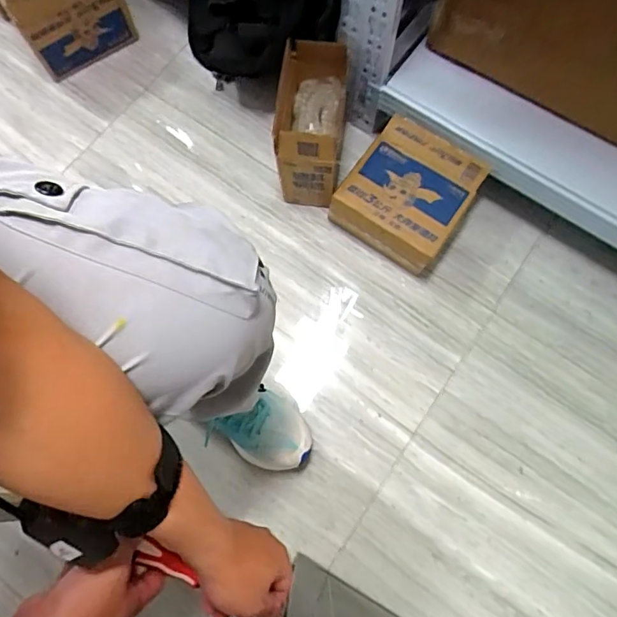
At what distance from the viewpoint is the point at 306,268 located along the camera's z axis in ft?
3.04

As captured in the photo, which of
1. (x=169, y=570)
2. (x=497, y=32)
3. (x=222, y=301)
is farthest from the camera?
(x=497, y=32)

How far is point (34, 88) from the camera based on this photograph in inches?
42.41

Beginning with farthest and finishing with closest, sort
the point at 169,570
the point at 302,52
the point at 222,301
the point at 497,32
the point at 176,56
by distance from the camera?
the point at 176,56 → the point at 302,52 → the point at 497,32 → the point at 169,570 → the point at 222,301

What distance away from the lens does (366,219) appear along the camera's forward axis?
856 millimetres

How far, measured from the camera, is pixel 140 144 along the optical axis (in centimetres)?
102.6

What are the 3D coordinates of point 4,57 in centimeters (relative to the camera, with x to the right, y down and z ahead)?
(-65.9, -54.4, 110.2)

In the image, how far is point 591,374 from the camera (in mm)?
874

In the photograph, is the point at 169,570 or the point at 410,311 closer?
the point at 169,570

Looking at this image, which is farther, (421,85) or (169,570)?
(421,85)

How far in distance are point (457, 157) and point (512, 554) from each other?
0.65m

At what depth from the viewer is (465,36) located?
0.81m

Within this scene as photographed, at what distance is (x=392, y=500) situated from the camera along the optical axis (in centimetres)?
81.0

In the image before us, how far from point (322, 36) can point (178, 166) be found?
1.264ft

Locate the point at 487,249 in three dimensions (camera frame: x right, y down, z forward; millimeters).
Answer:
(321, -106, 915)

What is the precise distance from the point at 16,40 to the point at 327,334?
3.087ft

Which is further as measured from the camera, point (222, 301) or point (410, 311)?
point (410, 311)

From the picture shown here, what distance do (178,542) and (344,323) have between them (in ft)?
1.81

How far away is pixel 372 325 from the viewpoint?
88.5 centimetres

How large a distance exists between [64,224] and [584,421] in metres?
0.85

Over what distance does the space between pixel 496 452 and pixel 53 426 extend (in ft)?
2.45

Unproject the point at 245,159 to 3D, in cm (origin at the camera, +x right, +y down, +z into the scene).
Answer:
(-11.9, -28.3, 96.8)

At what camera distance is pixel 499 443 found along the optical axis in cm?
84.6
